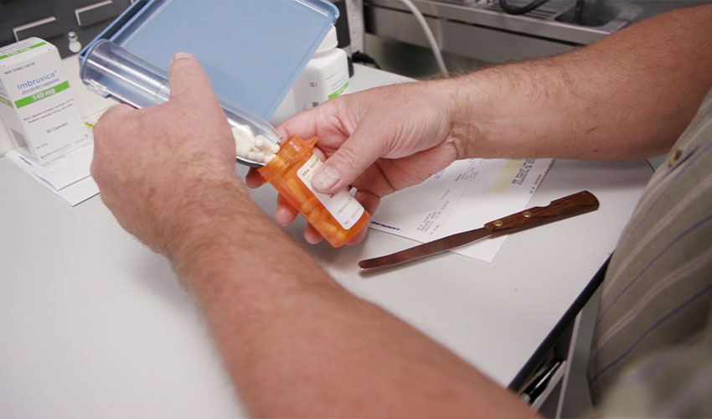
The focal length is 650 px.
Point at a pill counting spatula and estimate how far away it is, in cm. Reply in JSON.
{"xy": [494, 229], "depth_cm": 46.8}
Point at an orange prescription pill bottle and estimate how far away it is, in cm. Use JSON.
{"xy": [309, 201], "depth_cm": 42.9}
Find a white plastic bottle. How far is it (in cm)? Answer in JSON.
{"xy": [322, 75], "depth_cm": 58.6}
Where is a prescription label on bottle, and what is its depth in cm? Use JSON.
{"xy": [334, 200], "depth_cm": 43.0}
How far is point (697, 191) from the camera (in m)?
0.375
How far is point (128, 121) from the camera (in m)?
0.411
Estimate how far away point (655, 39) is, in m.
0.522
